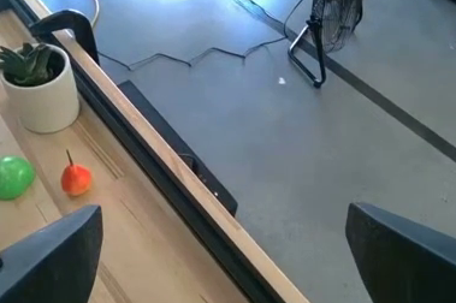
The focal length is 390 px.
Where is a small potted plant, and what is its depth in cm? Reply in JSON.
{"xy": [34, 67], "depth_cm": 41.8}
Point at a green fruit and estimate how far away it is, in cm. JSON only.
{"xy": [7, 173], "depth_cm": 40.2}
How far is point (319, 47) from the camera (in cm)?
166.5
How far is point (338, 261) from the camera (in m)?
1.289
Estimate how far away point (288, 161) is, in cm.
152.6
